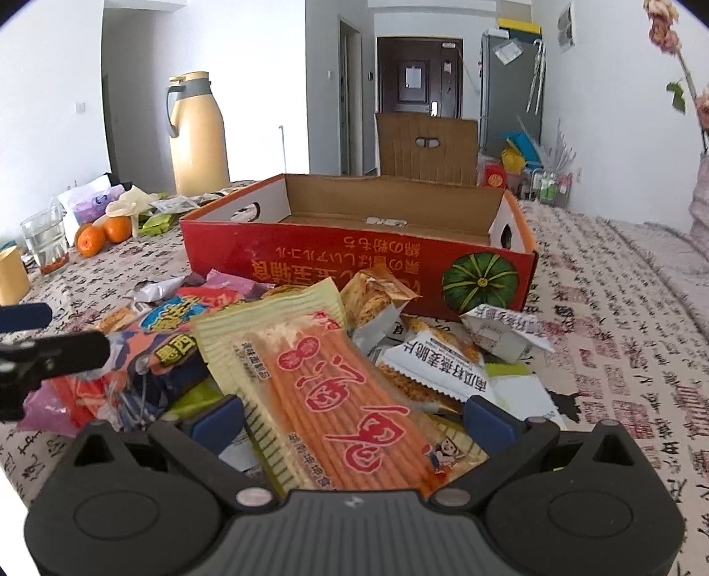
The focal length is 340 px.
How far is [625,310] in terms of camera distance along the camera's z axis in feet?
0.916

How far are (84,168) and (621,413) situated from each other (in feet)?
9.921

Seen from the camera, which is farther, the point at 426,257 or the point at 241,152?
the point at 241,152

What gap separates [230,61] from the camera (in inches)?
96.19

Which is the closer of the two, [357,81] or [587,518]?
[587,518]

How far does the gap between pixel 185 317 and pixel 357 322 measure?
0.112 m

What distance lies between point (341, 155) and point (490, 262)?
3580 millimetres

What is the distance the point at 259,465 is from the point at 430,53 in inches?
196.73

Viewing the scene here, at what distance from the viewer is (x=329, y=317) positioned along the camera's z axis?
0.646ft

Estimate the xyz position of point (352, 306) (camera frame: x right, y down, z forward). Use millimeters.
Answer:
(-1, 12, 213)

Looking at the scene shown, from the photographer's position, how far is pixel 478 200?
417 millimetres

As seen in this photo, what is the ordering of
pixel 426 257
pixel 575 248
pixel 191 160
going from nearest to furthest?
pixel 426 257 → pixel 575 248 → pixel 191 160

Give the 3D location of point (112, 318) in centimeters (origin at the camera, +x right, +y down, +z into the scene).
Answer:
(-22.2, 2.2, 25.1)

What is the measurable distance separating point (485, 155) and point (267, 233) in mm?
2939

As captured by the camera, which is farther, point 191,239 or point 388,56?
point 388,56

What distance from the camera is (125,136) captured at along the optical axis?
3.088 m

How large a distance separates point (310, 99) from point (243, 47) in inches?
33.49

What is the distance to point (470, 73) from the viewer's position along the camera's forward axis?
145.31 inches

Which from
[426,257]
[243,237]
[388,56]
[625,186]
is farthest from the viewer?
[388,56]

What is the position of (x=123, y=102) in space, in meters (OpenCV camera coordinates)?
(-2.707, -2.282, 2.866)

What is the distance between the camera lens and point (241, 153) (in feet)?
9.464

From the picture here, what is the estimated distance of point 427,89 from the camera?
4009mm

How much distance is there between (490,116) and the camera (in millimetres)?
2540
